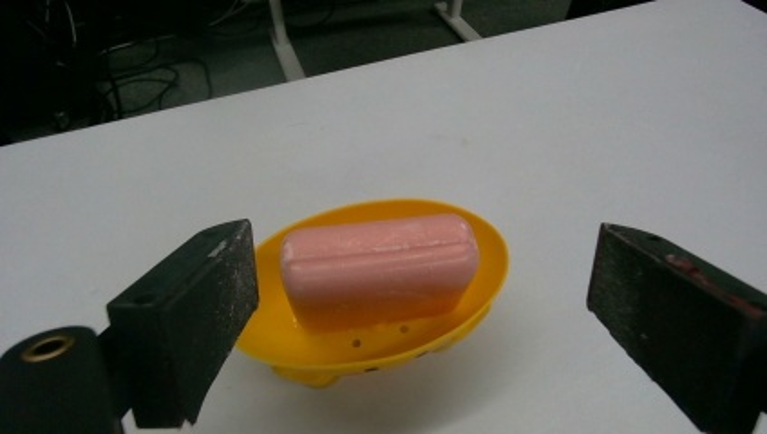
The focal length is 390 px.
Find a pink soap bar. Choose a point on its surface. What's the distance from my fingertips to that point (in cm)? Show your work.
Where the fingertips would meet: pixel (417, 243), depth: about 11.4 cm
Pink soap bar: pixel (377, 272), depth: about 14.9 cm
Ahead = object depth - fingertip depth = 14.9 - 11.4 = 3.5 cm
Right of the fingertips: about -1.2 cm
Down from the fingertips: about 1.3 cm
Distance = sqrt(ahead^2 + right^2 + down^2) = sqrt(3.5^2 + (-1.2)^2 + 1.3^2) = 3.9 cm
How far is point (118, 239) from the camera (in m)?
0.242
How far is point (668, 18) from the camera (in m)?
0.427
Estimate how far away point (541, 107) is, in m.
0.329
